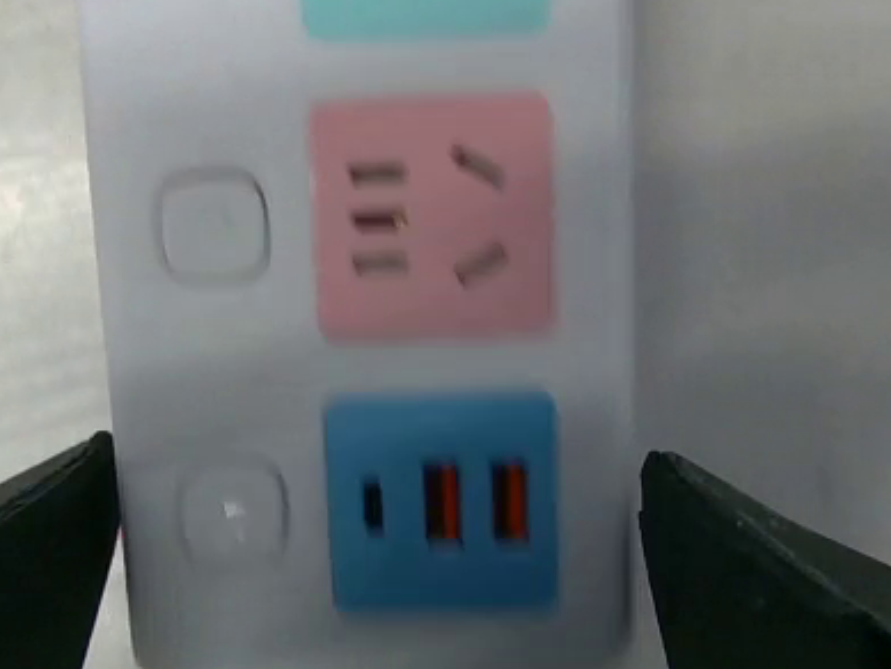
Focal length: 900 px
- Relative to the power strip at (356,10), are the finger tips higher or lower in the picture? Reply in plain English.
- In the picture, the finger tips appear lower than the power strip at (356,10).
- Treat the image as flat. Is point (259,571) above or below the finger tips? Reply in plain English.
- Point (259,571) appears below the finger tips in the image.
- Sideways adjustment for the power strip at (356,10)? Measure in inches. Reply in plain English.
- The left/right displacement of the power strip relative to the tool tip is 0.1 inches to the left.
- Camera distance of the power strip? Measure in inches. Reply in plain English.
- The estimated depth of the power strip from the camera is 4.8 inches.
